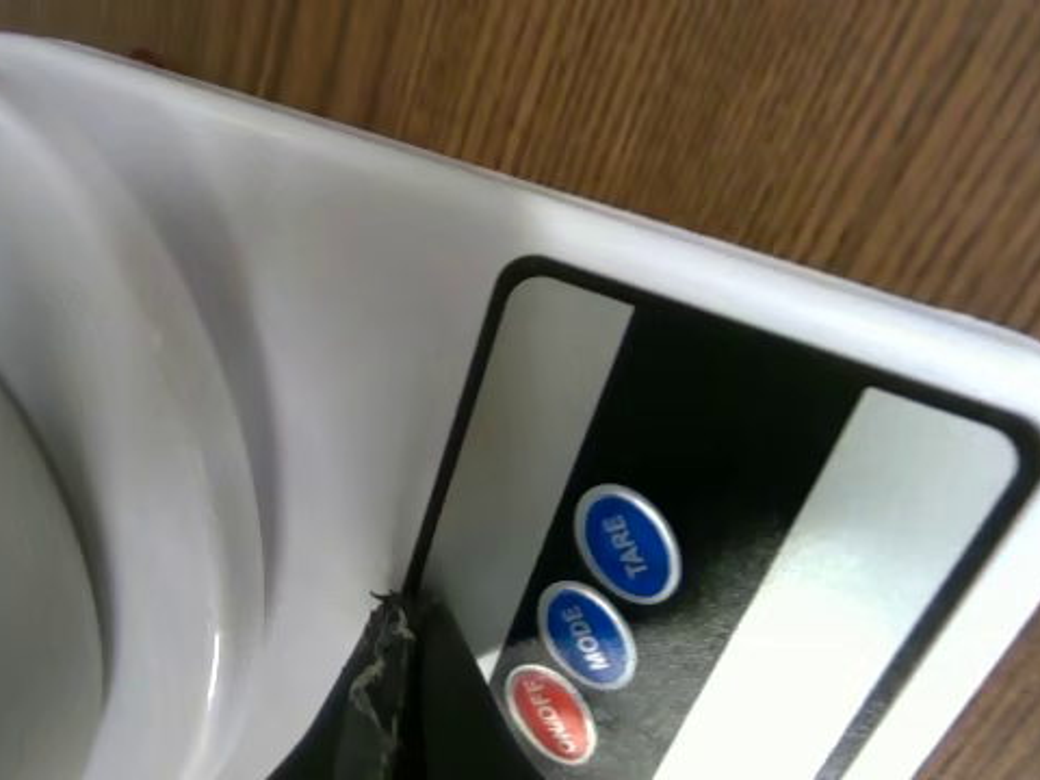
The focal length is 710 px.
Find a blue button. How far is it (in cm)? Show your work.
Location: (627, 540)
Opposite edges: (590, 489), (663, 599)
Span in the image = sqrt((663 - 590)**2 + (599 - 489)**2) = 132 px
True span ~ 1.6 cm
Distance from the camera = focal length * true span / span in the image = 710 * 1.6 / 132 = 8.6 cm
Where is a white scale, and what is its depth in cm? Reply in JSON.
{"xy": [213, 267], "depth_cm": 9.8}
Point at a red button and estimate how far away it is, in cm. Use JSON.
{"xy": [549, 711], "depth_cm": 9.3}
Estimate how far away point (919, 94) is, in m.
0.07
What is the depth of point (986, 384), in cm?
6.5
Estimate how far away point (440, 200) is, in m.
0.08
